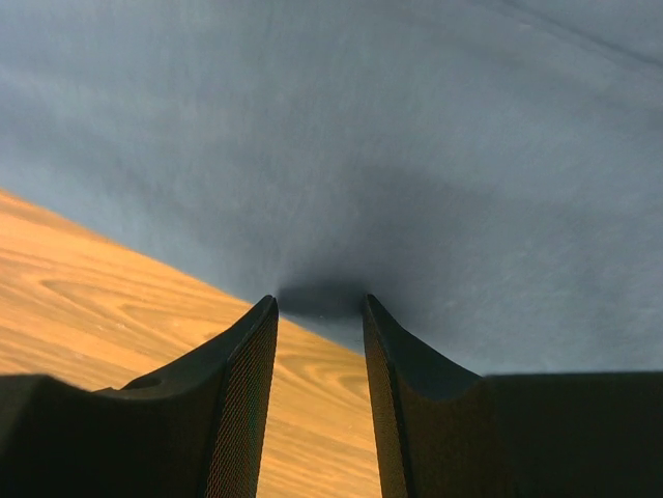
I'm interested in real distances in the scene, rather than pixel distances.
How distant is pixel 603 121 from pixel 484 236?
4.3 cm

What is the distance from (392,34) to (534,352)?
0.377ft

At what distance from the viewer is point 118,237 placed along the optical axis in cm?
17.0

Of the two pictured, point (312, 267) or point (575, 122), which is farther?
point (312, 267)

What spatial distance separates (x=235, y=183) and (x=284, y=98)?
0.035 meters

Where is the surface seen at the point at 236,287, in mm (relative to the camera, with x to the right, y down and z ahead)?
(-39, 15, 167)

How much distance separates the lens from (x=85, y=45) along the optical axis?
0.132 m

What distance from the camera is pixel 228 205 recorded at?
14.8 centimetres

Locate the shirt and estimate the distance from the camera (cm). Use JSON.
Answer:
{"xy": [435, 156], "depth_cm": 12.1}

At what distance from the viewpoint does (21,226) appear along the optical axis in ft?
0.599

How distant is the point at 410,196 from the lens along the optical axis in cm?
12.9

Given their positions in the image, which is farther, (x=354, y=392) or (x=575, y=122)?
(x=354, y=392)

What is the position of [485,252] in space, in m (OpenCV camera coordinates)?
(0.049, 0.000, 0.131)

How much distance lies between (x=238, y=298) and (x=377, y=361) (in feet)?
0.282

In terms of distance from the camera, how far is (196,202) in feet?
0.496

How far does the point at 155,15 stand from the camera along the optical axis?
0.121 meters

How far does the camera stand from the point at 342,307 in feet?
0.516

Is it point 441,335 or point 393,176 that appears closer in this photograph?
point 393,176
